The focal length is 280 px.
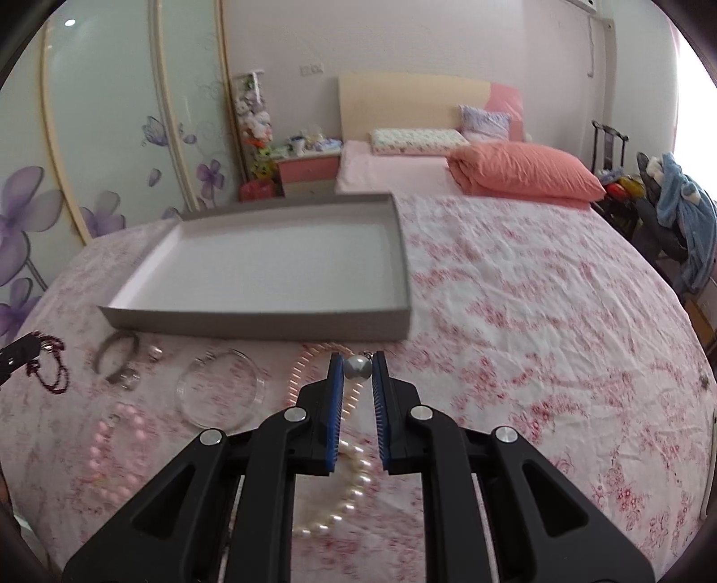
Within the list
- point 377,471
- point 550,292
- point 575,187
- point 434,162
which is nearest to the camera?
point 377,471

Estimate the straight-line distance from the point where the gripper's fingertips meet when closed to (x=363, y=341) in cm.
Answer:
7.5

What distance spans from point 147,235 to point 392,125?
1.974 m

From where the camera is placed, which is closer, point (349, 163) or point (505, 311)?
point (505, 311)

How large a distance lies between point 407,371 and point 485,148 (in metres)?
1.237

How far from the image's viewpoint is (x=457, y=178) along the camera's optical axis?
1280 mm

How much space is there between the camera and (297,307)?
0.784 feet

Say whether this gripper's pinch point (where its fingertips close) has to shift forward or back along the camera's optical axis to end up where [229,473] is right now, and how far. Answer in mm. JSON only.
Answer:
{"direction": "back", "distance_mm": 72}

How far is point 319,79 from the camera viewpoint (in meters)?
1.670

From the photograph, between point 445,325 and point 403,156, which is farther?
point 403,156

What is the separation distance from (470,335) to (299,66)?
232.0 cm

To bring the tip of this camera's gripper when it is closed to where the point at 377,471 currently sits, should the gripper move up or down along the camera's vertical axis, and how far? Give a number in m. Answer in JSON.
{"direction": "down", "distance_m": 0.067}

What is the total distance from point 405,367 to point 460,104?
7.441 ft

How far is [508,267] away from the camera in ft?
0.870

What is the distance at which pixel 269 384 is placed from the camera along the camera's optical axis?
18.3cm

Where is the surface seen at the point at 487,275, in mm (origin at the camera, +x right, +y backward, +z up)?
(131, -257, 16)

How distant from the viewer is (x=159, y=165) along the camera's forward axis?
1108 mm

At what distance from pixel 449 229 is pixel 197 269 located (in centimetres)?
31.5

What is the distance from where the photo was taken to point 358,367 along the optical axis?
0.124 m

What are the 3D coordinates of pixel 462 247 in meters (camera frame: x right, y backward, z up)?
(0.118, -0.296, 0.050)

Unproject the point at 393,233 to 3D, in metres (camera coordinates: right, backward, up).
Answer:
(0.040, -0.307, 0.065)

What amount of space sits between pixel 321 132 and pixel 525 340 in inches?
87.70

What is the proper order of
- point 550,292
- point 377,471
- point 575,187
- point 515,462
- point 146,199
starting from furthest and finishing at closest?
point 146,199 → point 575,187 → point 550,292 → point 377,471 → point 515,462

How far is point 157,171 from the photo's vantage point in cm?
109.8

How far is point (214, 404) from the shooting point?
0.557 ft

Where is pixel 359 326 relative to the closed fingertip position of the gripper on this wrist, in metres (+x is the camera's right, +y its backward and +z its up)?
(0.000, -0.064, 0.012)
